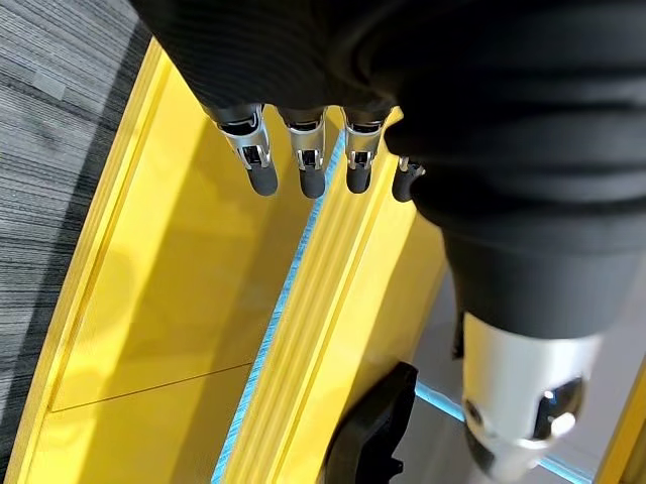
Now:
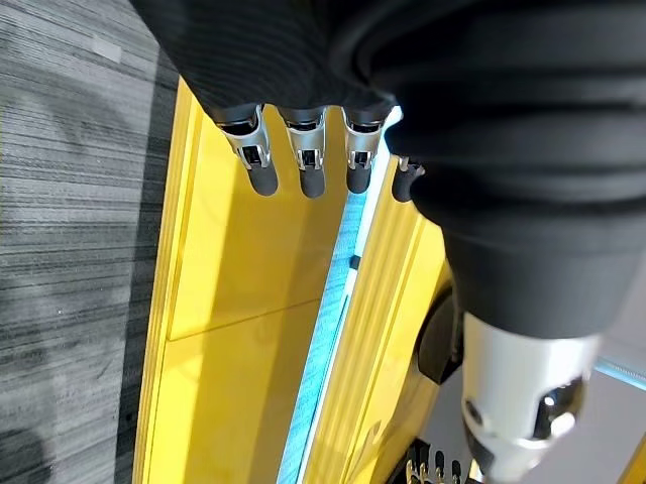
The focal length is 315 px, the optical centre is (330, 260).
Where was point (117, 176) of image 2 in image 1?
[31, 213]
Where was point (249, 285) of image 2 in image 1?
[167, 347]
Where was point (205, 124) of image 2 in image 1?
[138, 175]
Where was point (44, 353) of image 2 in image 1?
out of view
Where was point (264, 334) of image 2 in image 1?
[178, 403]
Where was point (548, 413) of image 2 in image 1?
on the gripper
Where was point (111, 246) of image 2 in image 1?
[6, 289]
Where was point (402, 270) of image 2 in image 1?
[310, 368]
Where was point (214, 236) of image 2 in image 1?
[130, 291]
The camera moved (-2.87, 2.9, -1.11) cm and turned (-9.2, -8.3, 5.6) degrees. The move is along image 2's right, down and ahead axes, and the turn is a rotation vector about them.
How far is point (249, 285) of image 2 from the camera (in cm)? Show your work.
Match in image 1: (167, 347)
Lens distortion: small
Corrected for the turn = (167, 347) rotated by (9.2, 8.3, -5.6) degrees = (231, 303)
Parallax in x = 231 - 249 = -18 px
Pixels from centre = 231 - 330 = -99 px
Depth = (focal length × move right - pixels from centre × move ahead) / parallax = (315 × (-2.87) - (-99) × (-1.11)) / (-18) = (-904.05 - 109.89) / (-18) = -1013.94 / (-18) = 56.3 cm
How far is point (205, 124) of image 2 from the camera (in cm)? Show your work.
Match in image 1: (138, 175)
Lens distortion: small
Corrected for the turn = (138, 175) rotated by (9.2, 8.3, -5.6) degrees = (179, 144)
Parallax in x = 179 - 205 = -26 px
Pixels from centre = 179 - 330 = -151 px
Depth = (focal length × move right - pixels from centre × move ahead) / parallax = (315 × (-2.87) - (-151) × (-1.11)) / (-26) = (-904.05 - 167.61) / (-26) = -1071.66 / (-26) = 41.2 cm
